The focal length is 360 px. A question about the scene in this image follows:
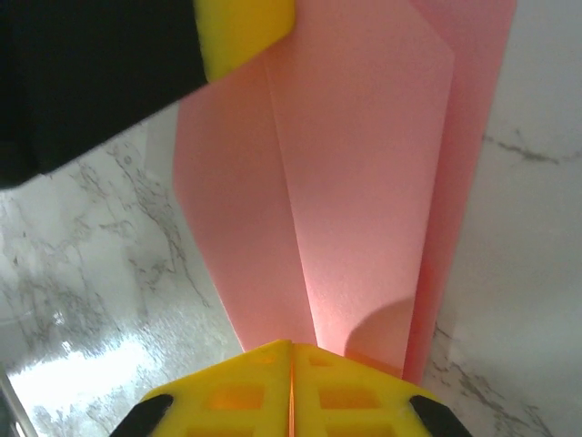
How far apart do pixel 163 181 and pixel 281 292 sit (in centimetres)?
6.6

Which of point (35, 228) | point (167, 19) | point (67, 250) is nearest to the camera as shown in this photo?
point (167, 19)

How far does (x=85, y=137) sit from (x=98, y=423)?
0.196 m

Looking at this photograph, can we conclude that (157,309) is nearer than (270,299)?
No

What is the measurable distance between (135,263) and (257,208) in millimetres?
77

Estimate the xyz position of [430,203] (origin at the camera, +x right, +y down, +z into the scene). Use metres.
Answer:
(0.031, -0.004, 0.079)

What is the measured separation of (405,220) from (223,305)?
72mm

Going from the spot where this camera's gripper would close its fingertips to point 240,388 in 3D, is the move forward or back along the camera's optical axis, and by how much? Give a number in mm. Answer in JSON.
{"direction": "back", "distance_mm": 22}

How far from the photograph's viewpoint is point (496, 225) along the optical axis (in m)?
0.073

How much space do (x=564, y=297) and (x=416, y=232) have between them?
0.098 feet

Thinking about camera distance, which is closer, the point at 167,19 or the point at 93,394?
the point at 167,19

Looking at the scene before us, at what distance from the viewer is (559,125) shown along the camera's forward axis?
0.065 meters

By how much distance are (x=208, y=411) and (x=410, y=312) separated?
50 millimetres

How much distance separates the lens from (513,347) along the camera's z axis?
7.4cm

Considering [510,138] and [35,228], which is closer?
[510,138]

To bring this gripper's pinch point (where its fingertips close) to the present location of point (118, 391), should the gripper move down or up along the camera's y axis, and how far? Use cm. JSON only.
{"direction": "down", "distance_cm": 4.9}

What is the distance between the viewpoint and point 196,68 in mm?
68

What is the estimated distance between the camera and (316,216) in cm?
9.8

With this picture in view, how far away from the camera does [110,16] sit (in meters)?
0.059

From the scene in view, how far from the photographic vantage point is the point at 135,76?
0.064 m

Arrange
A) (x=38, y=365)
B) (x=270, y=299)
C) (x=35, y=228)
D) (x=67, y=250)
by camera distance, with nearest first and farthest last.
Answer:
(x=270, y=299) → (x=67, y=250) → (x=35, y=228) → (x=38, y=365)

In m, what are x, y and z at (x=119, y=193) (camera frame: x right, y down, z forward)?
(-0.076, -0.012, 0.158)

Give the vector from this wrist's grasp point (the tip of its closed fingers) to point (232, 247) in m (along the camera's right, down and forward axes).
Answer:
(-0.020, -0.028, 0.026)

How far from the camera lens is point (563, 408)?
0.070 meters

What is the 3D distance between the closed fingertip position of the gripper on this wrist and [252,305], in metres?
0.028

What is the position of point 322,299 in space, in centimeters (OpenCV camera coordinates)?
(0.9, 2.1, 9.9)

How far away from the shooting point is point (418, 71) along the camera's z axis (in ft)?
0.255
